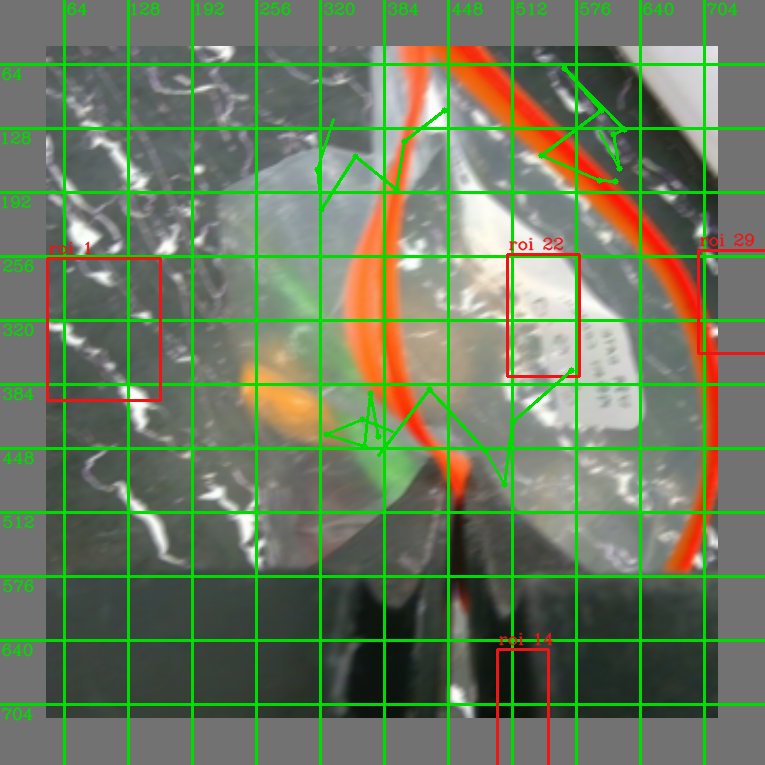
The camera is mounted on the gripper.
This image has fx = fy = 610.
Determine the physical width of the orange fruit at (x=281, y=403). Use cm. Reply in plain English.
About 2.9 centimeters across.

